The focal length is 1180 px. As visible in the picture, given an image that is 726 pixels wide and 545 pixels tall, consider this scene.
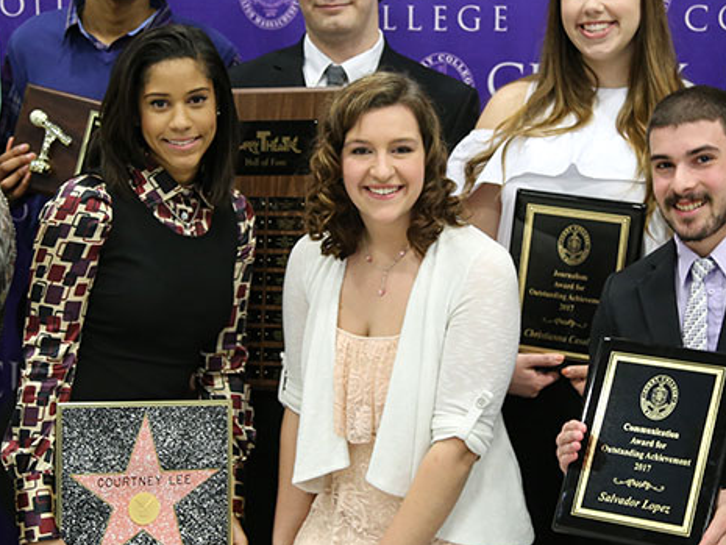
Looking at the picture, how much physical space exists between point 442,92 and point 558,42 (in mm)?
402

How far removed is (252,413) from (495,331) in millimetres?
754

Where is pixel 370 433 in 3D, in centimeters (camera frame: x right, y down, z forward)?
(2, 35, 263)

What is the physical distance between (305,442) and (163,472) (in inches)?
13.3

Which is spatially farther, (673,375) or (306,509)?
(306,509)

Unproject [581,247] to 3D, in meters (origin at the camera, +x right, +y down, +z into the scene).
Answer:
(0.52, -0.06, 2.82)

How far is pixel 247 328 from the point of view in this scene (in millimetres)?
3257

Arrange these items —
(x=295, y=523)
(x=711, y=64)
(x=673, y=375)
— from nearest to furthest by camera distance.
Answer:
1. (x=673, y=375)
2. (x=295, y=523)
3. (x=711, y=64)

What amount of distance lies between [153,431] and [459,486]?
27.8 inches

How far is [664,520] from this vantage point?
228cm

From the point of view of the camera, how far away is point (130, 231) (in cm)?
279

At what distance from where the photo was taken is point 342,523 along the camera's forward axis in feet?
8.74

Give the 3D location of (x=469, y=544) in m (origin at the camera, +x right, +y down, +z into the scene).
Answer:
(0.23, 0.59, 2.58)

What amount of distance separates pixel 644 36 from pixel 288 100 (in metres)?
0.95

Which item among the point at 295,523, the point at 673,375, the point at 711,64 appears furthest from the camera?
the point at 711,64

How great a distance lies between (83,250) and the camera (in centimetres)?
273

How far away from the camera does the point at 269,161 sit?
318cm

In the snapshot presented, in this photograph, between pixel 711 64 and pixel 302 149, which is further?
pixel 711 64

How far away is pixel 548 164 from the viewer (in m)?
2.96

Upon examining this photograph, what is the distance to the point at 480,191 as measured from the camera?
308 centimetres

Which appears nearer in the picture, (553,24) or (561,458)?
(561,458)

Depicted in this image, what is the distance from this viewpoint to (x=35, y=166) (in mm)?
3261

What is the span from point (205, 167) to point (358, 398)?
2.37 ft
